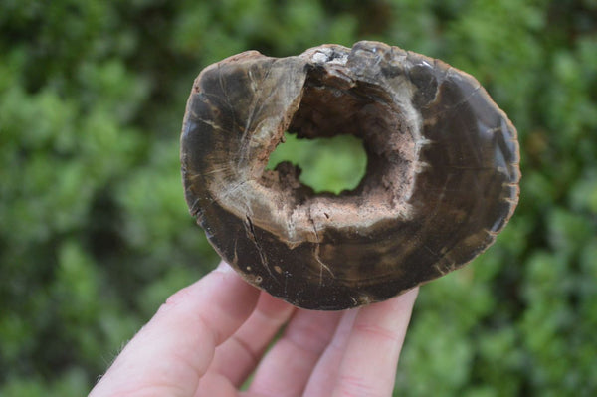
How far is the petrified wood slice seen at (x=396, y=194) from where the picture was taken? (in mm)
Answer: Around 216 millimetres
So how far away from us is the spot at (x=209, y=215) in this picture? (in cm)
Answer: Around 21.4 centimetres
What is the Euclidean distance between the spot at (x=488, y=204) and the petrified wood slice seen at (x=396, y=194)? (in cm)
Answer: Around 2.8 centimetres
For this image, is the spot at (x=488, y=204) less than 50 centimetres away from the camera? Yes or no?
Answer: Yes
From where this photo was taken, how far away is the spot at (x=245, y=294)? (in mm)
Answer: Around 263 millimetres
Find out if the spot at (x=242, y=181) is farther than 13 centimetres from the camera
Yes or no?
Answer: Yes
